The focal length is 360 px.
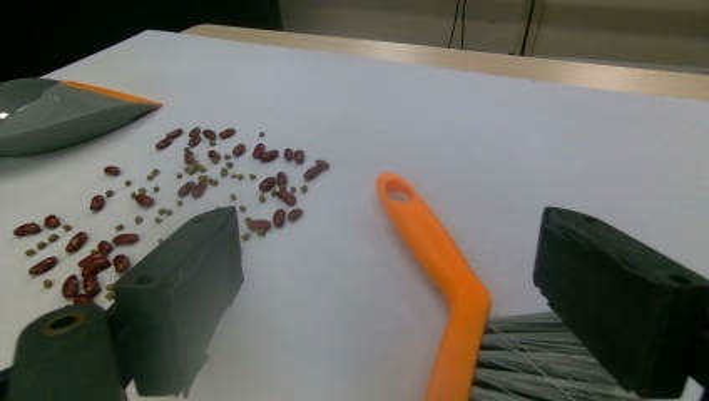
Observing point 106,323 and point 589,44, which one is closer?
point 106,323

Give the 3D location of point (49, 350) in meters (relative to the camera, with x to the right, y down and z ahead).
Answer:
(-0.046, 0.023, 0.055)

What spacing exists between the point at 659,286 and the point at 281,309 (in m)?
0.166

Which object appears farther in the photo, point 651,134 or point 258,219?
point 651,134

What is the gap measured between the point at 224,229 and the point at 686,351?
0.093 meters

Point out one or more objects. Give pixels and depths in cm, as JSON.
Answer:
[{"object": "brush", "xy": [452, 293], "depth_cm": 18.0}]

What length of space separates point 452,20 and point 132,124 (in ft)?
4.100

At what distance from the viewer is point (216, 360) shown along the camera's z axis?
0.578ft

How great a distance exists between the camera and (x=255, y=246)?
22.7 centimetres

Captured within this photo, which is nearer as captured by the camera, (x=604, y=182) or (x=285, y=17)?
(x=604, y=182)

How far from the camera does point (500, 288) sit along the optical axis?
18.9 cm

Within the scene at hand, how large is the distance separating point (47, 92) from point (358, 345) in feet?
1.583

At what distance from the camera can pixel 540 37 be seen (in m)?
1.264

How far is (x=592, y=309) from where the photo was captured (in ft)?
0.245

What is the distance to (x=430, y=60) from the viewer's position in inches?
17.48

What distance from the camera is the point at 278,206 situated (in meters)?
0.251

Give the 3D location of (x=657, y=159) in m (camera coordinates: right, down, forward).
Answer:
(0.208, -0.027, 0.246)

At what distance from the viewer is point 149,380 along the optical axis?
0.219ft
